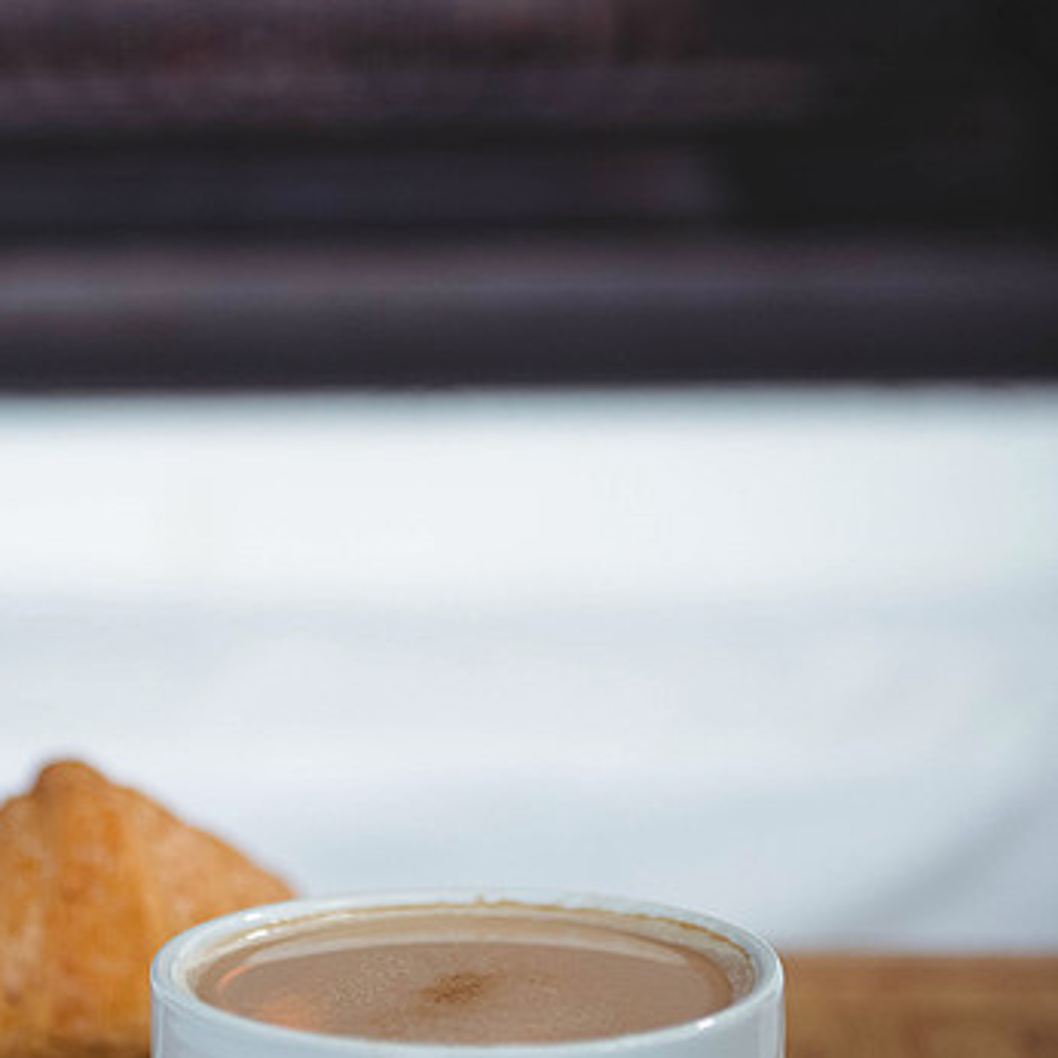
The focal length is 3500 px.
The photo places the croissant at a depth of 66.1 centimeters.
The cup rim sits 61.2 centimeters from the camera.
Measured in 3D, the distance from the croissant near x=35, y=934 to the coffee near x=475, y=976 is 11.7 centimeters.
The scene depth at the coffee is 57.5 centimeters.
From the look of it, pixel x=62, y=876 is 66.5 centimeters from the camera.
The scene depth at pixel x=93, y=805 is 67.0 centimeters.
